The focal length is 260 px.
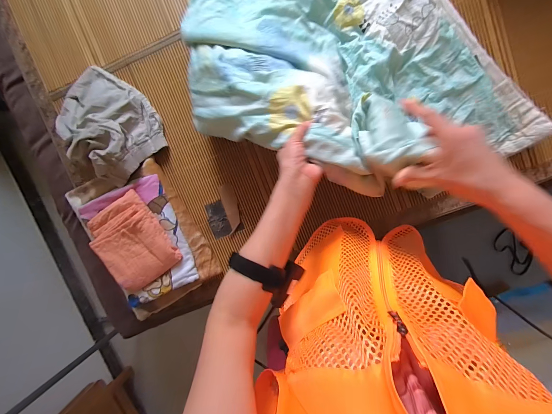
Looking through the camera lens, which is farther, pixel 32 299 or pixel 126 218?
pixel 32 299

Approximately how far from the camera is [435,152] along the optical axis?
304mm

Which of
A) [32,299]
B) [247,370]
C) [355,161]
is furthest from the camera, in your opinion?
[32,299]

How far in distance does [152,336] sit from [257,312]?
4.924 ft

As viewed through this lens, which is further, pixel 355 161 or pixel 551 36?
pixel 551 36

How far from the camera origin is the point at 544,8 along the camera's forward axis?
0.66 m

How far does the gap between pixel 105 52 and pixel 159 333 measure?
1.45 meters

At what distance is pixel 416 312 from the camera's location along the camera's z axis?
0.30m

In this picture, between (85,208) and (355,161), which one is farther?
(85,208)

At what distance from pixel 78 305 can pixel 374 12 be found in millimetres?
1771

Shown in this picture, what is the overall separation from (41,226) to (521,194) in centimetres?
180.2

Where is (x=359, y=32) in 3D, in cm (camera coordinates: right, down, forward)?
(21.2, -44.1, 65.6)

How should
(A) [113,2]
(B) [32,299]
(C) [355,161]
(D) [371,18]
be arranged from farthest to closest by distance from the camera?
(B) [32,299]
(A) [113,2]
(D) [371,18]
(C) [355,161]

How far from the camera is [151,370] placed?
150.1cm

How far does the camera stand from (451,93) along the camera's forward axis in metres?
0.66

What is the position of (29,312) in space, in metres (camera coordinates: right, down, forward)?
(-0.971, 0.415, 1.022)

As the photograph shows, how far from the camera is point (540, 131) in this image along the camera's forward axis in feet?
2.09

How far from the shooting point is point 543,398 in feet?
0.71

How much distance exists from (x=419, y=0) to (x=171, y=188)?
0.81 m

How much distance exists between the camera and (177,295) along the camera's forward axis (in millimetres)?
766

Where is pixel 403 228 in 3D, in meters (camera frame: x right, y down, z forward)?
(0.240, 0.039, 0.487)

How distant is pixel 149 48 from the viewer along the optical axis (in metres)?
0.74

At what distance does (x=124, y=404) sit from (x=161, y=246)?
1.10 meters
